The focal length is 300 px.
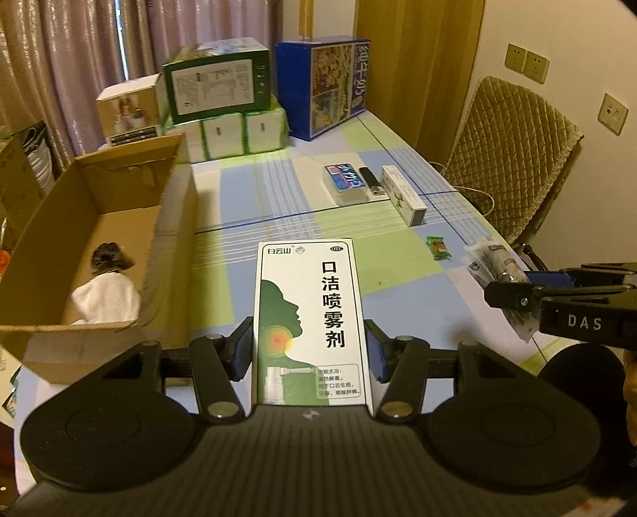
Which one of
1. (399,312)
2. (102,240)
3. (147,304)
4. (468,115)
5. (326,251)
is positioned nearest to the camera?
(326,251)

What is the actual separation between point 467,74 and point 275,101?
78.2 cm

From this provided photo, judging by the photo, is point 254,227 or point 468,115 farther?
point 468,115

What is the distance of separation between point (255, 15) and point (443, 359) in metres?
1.655

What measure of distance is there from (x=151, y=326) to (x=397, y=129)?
0.986 meters

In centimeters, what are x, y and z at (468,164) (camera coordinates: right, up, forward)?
(57.1, 32.0, 93.8)

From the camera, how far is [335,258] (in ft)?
0.530

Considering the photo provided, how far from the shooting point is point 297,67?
1.755 ft

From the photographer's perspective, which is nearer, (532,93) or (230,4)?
(532,93)

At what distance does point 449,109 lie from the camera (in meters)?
0.952

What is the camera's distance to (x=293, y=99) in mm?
596

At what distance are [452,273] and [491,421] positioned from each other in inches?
15.44

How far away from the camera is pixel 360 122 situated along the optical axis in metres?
0.745

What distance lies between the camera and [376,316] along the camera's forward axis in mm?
352

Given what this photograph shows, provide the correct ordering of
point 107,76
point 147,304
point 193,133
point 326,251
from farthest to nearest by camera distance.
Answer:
point 107,76, point 193,133, point 147,304, point 326,251

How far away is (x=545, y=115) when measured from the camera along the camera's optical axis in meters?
0.595

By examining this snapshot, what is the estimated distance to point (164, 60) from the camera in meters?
1.138

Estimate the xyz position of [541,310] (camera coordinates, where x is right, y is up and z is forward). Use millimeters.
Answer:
(129, -32, 128)

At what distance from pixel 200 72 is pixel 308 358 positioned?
0.537 m

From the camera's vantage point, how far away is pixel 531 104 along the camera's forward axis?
0.628m

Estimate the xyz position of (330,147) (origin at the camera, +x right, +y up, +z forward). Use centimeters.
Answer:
(4.3, 23.6, 63.7)

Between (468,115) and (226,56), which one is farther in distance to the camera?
(468,115)

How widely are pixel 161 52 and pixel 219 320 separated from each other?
1.466 metres
